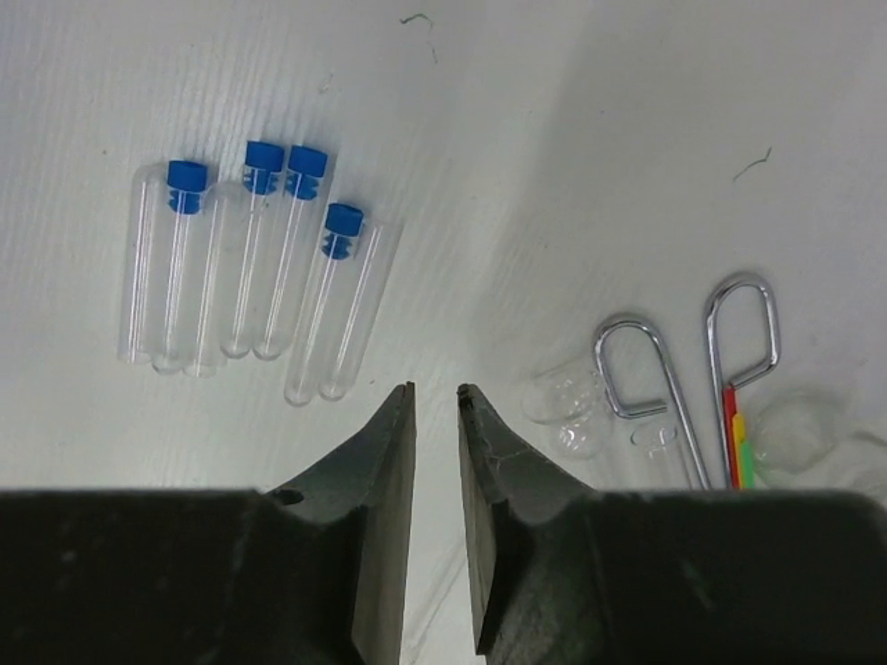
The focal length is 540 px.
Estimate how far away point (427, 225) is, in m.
0.207
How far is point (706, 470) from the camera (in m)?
0.251
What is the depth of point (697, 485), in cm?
25.3
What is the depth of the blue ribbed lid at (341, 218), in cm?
18.5
